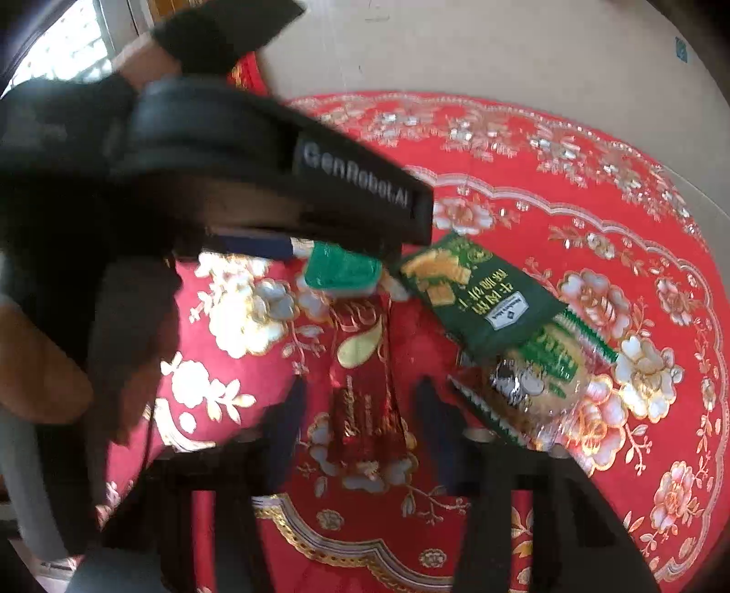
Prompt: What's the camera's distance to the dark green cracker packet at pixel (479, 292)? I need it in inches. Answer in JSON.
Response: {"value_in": 4.9}

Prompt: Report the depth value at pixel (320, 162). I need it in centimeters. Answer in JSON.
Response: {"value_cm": 5.3}

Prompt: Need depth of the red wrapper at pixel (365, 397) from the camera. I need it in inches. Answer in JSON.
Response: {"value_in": 4.7}

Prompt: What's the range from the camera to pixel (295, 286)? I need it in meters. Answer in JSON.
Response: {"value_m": 0.176}

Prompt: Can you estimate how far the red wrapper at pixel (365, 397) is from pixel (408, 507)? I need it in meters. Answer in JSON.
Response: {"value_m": 0.055}

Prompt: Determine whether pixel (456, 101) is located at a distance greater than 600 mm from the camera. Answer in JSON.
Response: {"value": false}

